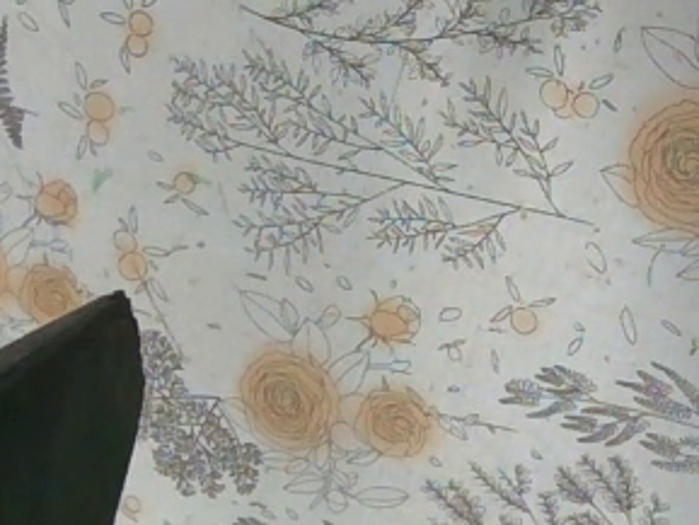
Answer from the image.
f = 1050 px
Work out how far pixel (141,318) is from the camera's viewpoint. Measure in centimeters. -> about 41.1 cm
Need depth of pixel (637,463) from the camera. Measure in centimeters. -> about 34.9 cm
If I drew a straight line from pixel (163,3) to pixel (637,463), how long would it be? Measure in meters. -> about 0.227 m
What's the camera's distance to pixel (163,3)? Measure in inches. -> about 14.5 in
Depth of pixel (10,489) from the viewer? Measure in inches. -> about 4.3 in
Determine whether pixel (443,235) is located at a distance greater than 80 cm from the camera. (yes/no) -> no
